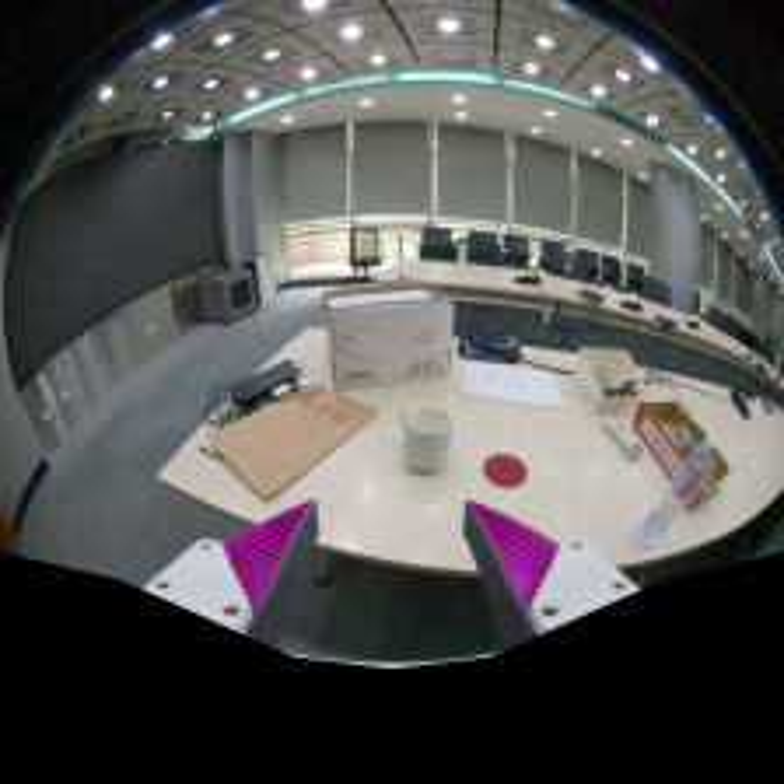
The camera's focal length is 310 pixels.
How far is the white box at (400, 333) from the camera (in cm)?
78.9
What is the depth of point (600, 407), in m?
0.701
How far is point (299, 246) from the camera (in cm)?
491.3
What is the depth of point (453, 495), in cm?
52.0
